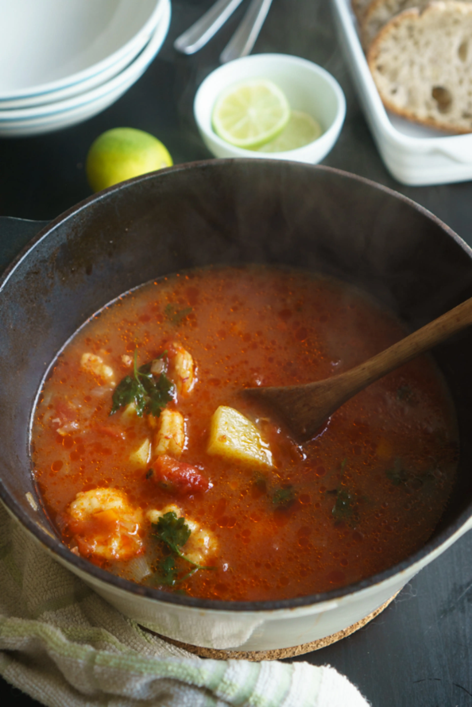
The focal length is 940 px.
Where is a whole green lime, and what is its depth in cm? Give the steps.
Location: (124, 157)
Opposite edges: (85, 167), (163, 145)
Span in the image = sqrt((163 - 85)^2 + (167 - 145)^2) = 81 px
True span ≈ 5.4 cm
Distance = focal length * true span / span in the image = 940 * 5.4 / 81 = 62.7 cm
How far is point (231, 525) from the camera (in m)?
0.504
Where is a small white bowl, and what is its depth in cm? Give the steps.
Location: (296, 90)
Opposite edges: (196, 97), (344, 106)
Span in the image = sqrt((344 - 196)^2 + (106 - 97)^2) = 148 px
True span ≈ 10.7 cm
Distance = focal length * true span / span in the image = 940 * 10.7 / 148 = 68.0 cm
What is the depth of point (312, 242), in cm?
60.1
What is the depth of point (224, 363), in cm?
56.8
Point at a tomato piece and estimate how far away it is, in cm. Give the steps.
Location: (177, 476)
Opposite edges: (152, 466), (207, 488)
Span in the image = sqrt((207 - 152)^2 + (488 - 466)^2) = 59 px
True span ≈ 3.2 cm
Distance = focal length * true span / span in the image = 940 * 3.2 / 59 = 51.0 cm
